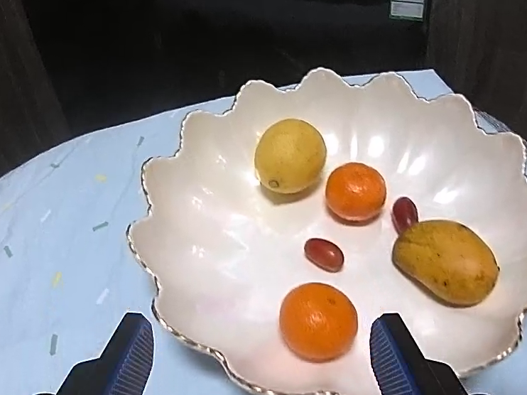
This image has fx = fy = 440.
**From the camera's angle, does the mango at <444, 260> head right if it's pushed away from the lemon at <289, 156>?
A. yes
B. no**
A. yes

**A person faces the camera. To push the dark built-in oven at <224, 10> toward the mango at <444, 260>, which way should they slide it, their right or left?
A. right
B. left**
B. left

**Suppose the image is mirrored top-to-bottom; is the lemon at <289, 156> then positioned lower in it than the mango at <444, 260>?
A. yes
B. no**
A. yes

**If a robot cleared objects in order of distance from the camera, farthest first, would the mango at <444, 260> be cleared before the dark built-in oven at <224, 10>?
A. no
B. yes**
A. no

